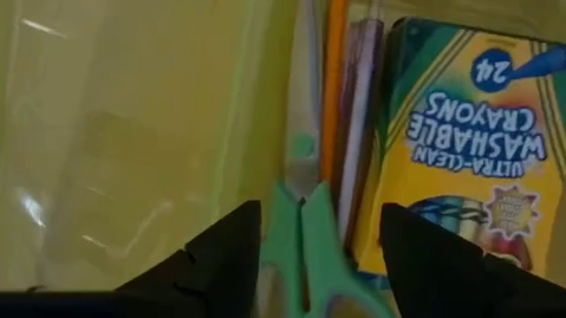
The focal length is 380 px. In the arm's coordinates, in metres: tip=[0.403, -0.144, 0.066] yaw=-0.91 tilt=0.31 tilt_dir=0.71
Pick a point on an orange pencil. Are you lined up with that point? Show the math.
Orange pencil: at (334, 71)
Spot straight below the gripper: (319, 200)
Gap right in the image ≈ 0.006 m
Gap up in the image ≈ 0.054 m
Image right, in the arm's axes = (cos(yaw), sin(yaw)) = (cos(-0.91), sin(-0.91)) = (0.614, -0.790)
Image up, in the arm's axes = (-sin(yaw), cos(yaw)) = (0.790, 0.614)
Move = gap right × image right + gap up × image up = 0.006 × (0.614, -0.790) + 0.054 × (0.790, 0.614) = (0.046, 0.028) m
Goal = tip + move = (0.403, -0.144) + (0.046, 0.028) = (0.449, -0.116) m
Length of the move = √(0.046² + 0.028²) = 0.054 m
Lined up (within 0.02 m)? 0.054 ≥ 0.02, so no
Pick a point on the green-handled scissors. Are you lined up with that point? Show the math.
Green-handled scissors: at (307, 261)
Spot straight below the gripper: (319, 200)
Gap right in the image ≈ -0.005 m
Gap up in the image ≈ -0.026 m
Image right, in the arm's axes = (cos(yaw), sin(yaw)) = (cos(-0.91), sin(-0.91)) = (0.614, -0.790)
Image up, in the arm's axes = (-sin(yaw), cos(yaw)) = (0.790, 0.614)
Move = gap right × image right + gap up × image up = -0.005 × (0.614, -0.790) + (-0.026) × (0.790, 0.614) = (-0.024, -0.012) m
Goal = tip + move = (0.403, -0.144) + (-0.024, -0.012) = (0.379, -0.156) m
Length of the move = √((-0.024)² + (-0.012)²) = 0.027 m
Lined up (within 0.02 m)? 0.027 ≥ 0.02, so no
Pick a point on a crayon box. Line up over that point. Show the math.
Crayon box: at (479, 143)
Spot straight below the gripper: (319, 200)
Gap right in the image ≈ 0.059 m
Gap up in the image ≈ 0.024 m
Image right, in the arm's axes = (cos(yaw), sin(yaw)) = (cos(-0.91), sin(-0.91)) = (0.614, -0.790)
Image up, in the arm's axes = (-sin(yaw), cos(yaw)) = (0.790, 0.614)
Move = gap right × image right + gap up × image up = 0.059 × (0.614, -0.790) + 0.024 × (0.790, 0.614) = (0.055, -0.032) m
Goal = tip + move = (0.403, -0.144) + (0.055, -0.032) = (0.458, -0.176) m
Length of the move = √(0.055² + (-0.032)²) = 0.064 m
Lined up already (within 0.02 m)? 0.064 ≥ 0.02, so no
